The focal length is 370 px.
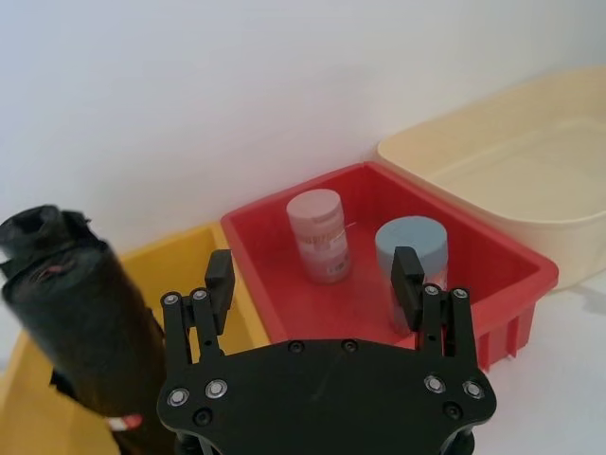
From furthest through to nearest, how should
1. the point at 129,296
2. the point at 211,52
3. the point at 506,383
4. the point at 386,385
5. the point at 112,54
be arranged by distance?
1. the point at 211,52
2. the point at 112,54
3. the point at 506,383
4. the point at 129,296
5. the point at 386,385

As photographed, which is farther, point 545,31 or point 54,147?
point 545,31

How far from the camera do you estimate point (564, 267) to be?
289mm

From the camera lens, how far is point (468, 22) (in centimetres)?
43.7

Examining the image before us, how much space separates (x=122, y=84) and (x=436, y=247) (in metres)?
0.289

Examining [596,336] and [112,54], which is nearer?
[596,336]

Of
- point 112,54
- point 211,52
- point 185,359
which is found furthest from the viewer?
point 211,52

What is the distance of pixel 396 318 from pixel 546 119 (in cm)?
44.0

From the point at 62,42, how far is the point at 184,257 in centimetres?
20.9

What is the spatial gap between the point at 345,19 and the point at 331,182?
6.60 inches

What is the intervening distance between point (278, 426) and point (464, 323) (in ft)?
0.268

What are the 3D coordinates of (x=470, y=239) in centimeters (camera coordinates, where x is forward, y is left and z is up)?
(29.5, -13.4, -0.8)

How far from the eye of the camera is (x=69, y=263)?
0.173m

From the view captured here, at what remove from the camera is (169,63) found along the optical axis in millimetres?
328

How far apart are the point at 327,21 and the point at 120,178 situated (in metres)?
0.255

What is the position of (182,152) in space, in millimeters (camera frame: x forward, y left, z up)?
(362, 116, 75)

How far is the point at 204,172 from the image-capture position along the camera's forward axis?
38.0 cm

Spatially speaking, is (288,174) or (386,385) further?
(288,174)

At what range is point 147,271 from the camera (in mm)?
371

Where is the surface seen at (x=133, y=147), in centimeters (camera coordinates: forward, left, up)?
(34.1, 15.4, 7.5)

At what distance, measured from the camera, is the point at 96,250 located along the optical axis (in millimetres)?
178

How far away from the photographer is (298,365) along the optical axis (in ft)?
0.357

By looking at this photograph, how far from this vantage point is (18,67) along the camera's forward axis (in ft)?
0.927
